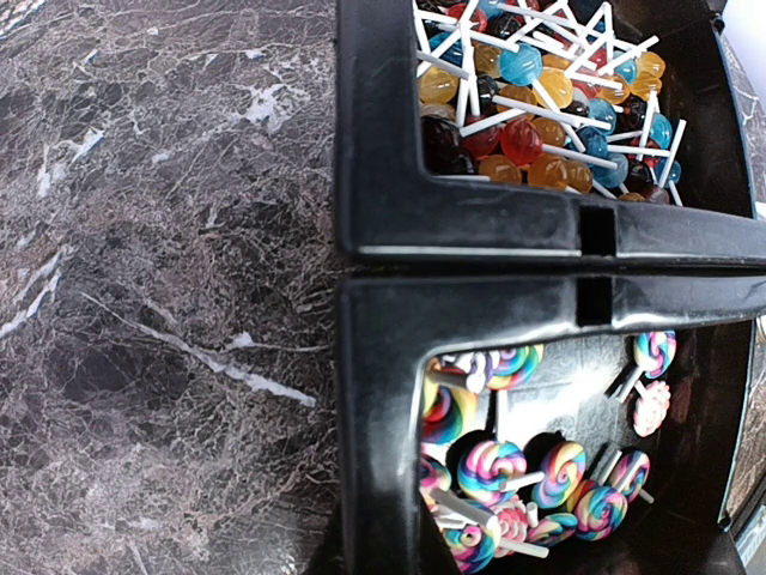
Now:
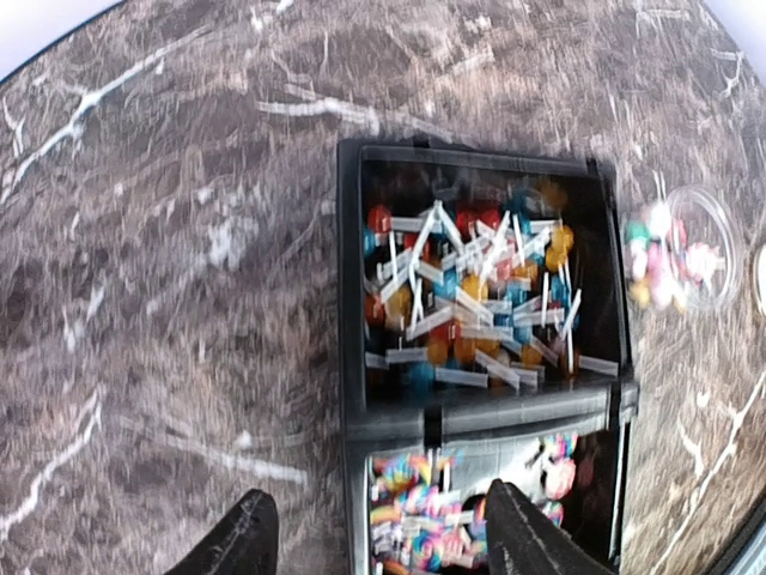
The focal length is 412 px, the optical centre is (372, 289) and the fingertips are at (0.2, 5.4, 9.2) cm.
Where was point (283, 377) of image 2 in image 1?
[307, 272]
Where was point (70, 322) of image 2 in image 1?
[49, 162]
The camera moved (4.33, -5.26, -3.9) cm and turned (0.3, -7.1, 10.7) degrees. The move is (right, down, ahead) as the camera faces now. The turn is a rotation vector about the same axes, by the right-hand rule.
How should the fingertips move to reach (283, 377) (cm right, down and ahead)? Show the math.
Same point in image 1: (307, 272)
Lens distortion: small
Corrected for the turn = (307, 272) rotated by (-0.3, 7.1, -10.7) degrees = (357, 282)
Shift in y = 282 - 377 = -95 px
Pixels from centre = 282 - 289 = -7 px
Depth = (focal length * move down - pixels from centre * move ahead) / shift = (412 * (-5.26) - (-7) * (-3.9)) / (-95) = (-2167.12 - 27.3) / (-95) = -2194.42 / (-95) = 23.1 cm
Right of the camera ≈ -5.2 cm
Down from the camera ≈ 5.2 cm
From the fingertips = (right, down, depth) - fingertips = (-5.2, 5.2, 23.1) - (0.2, 5.4, 9.2) = (-5.4, -0.2, 13.9) cm
Is that point where the fingertips would close? no
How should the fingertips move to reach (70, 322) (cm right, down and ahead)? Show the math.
Same point in image 1: (49, 162)
Lens distortion: too large to triangulate
Depth ≈ 20.8 cm
Right of the camera ≈ -18.9 cm
Down from the camera ≈ 2.1 cm
From the fingertips = (right, down, depth) - fingertips = (-18.9, 2.1, 20.8) - (0.2, 5.4, 9.2) = (-19.1, -3.3, 11.6) cm
Is that point where the fingertips would close? no
